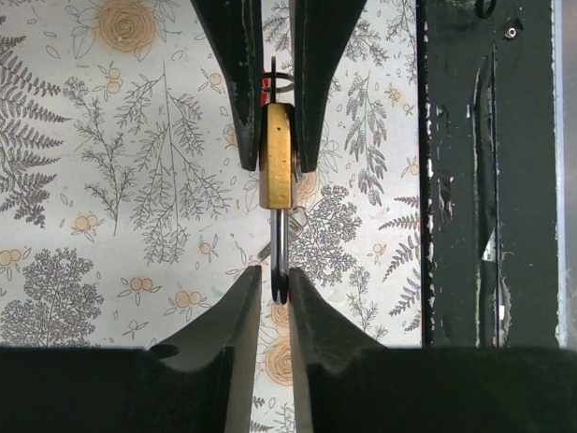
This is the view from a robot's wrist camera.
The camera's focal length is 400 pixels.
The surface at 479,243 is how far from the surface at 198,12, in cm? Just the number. 32.6
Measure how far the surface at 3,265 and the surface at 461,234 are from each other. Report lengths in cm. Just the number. 36.3
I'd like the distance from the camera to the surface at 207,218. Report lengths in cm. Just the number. 31.2
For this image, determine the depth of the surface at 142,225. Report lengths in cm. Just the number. 30.4
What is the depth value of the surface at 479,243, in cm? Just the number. 34.7
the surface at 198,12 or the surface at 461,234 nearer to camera surface at 198,12
